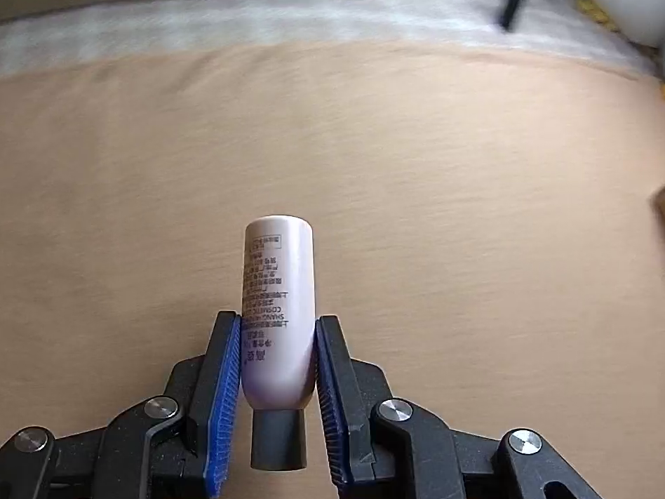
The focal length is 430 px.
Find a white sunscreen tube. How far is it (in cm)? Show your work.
Pixel: (276, 346)
Opposite edges: (242, 343), (313, 343)
Apparent size = 313 - 242 = 71 px
Real size ≈ 1.8 cm
Distance = focal length · real size / apparent size = 430 · 1.8 / 71 = 10.9 cm
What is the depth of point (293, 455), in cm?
9.3
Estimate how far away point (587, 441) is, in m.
0.139
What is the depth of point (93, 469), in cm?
6.3
